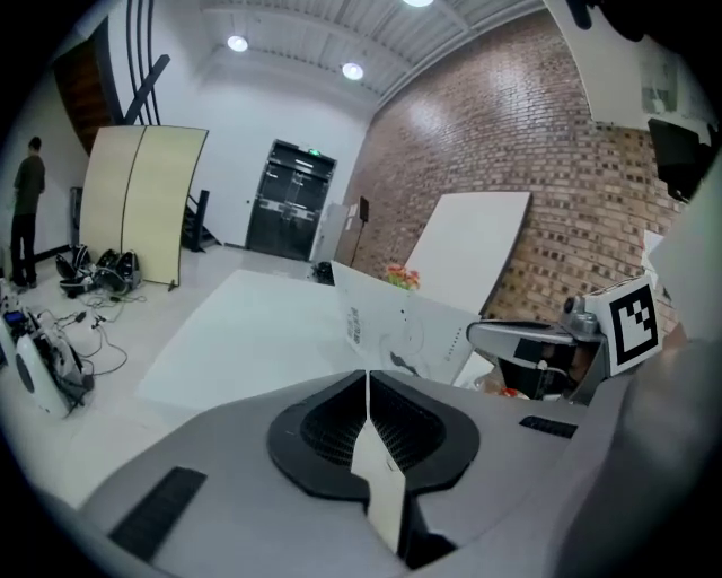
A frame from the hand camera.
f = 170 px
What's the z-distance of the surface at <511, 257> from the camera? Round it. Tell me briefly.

Looks like 3 feet.

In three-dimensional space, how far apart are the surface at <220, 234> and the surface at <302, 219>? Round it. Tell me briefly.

Estimated: 8 feet.

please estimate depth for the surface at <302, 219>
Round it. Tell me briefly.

The camera is 16 feet from the surface at <302, 219>.

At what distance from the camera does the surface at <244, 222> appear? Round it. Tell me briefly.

About 13 feet.

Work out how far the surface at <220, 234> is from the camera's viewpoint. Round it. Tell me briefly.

Estimated at 12 feet.

